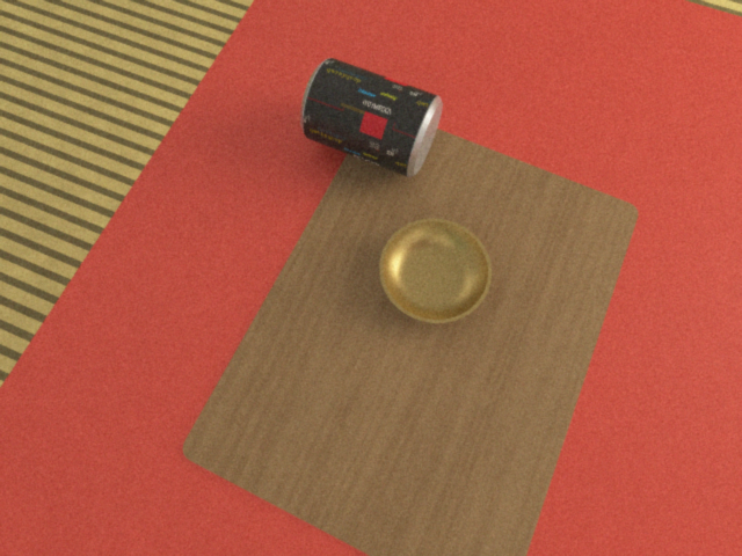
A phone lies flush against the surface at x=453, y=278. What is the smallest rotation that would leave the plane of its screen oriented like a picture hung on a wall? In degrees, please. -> ~90°
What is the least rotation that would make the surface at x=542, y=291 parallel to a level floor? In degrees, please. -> ~0°
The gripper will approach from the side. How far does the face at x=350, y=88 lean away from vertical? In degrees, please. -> ~82°
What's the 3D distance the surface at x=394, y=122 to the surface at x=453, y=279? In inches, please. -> ~5.6 inches
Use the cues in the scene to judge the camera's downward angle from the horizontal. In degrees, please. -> ~70°
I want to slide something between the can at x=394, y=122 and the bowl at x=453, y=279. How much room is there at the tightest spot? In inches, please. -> ~1.6 inches
